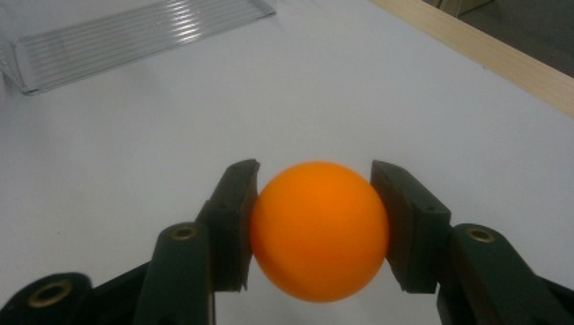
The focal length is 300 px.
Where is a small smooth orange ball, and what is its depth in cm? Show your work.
Location: (320, 225)
Endpoints: (319, 163), (319, 301)
Size in the image = 301 - 163 = 138 px
Physical size ≈ 3.7 cm
Depth = focal length * physical size / size in the image = 300 * 3.7 / 138 = 8.0 cm
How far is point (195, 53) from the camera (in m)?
0.281
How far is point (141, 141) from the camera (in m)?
0.218
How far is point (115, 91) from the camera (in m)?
0.249
